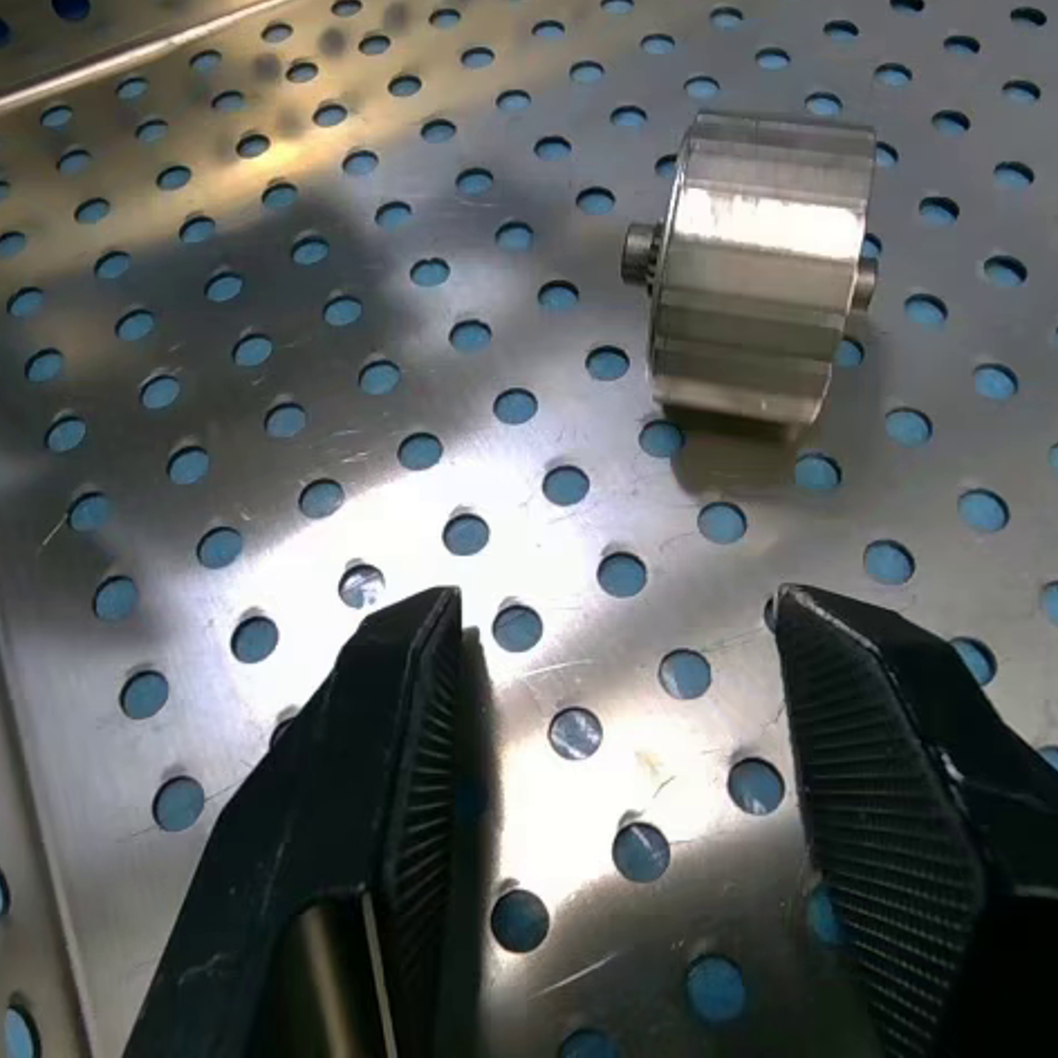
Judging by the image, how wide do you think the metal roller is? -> 3.2 cm.
